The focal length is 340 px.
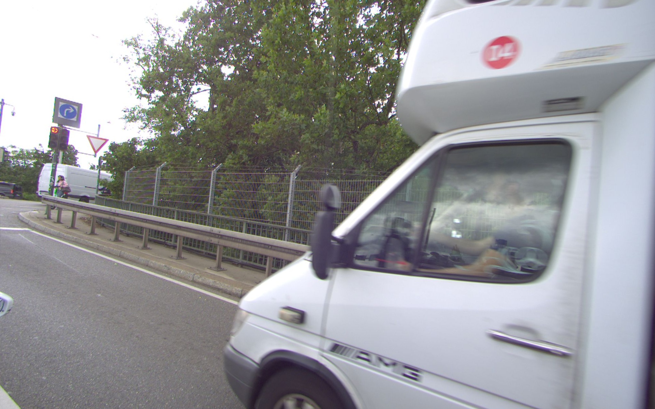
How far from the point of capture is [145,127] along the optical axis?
19793 millimetres

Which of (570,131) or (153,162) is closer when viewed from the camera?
(570,131)

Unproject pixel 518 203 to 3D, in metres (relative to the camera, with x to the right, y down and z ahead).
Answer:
(0.86, -0.04, 1.54)

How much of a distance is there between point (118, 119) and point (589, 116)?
23.5 m

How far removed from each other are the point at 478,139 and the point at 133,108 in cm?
2242

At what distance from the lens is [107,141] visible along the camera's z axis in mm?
14856

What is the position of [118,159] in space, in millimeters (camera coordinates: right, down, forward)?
(-10602, -2621, 16929)

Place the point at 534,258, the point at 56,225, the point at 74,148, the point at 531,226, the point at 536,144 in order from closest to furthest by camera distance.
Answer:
1. the point at 536,144
2. the point at 534,258
3. the point at 531,226
4. the point at 56,225
5. the point at 74,148

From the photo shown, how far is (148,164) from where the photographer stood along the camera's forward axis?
683 inches

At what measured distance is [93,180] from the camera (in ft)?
76.3

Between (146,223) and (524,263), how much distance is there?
8442mm

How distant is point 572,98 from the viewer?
47.7 inches

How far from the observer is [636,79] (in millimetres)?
1170

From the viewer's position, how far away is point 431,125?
1.96m

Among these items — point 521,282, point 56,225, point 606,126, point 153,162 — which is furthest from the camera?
point 153,162

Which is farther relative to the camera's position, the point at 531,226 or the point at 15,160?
the point at 15,160

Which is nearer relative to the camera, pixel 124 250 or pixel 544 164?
pixel 544 164

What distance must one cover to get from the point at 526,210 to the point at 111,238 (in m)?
10.4

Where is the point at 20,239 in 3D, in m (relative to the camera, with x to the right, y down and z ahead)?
(-7.52, 0.60, 8.22)

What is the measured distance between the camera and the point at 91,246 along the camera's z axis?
8.21 metres

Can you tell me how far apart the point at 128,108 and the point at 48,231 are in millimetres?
12243

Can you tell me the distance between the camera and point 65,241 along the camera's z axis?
8.66 m

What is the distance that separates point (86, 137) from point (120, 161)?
263 cm
